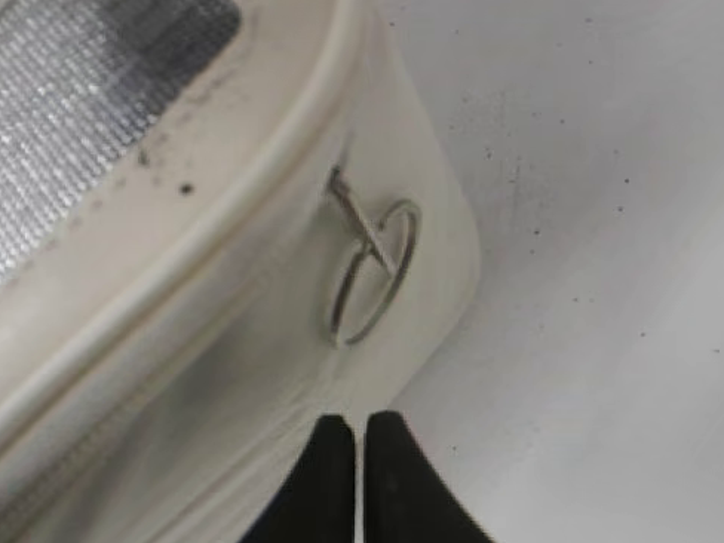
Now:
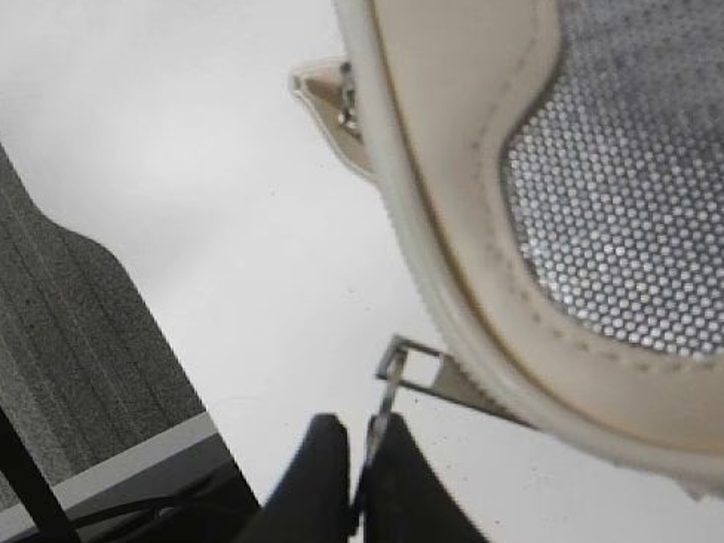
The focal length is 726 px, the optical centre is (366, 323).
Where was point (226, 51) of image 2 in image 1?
out of view
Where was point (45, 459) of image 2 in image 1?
out of view
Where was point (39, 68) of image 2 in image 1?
out of view
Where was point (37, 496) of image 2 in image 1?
out of view
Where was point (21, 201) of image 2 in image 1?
out of view
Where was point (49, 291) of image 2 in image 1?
out of view
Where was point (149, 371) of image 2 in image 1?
out of view
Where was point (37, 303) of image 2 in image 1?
out of view
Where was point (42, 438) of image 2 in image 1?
out of view
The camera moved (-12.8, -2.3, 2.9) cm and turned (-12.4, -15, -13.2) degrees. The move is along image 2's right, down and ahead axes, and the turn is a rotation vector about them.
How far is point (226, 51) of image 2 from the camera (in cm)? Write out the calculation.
Match in image 1: out of view, so can't triangulate
Depth by eye ≈ 30.5 cm
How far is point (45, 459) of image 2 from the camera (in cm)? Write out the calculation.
Match in image 1: out of view, so can't triangulate
Depth by eye ≈ 139.2 cm
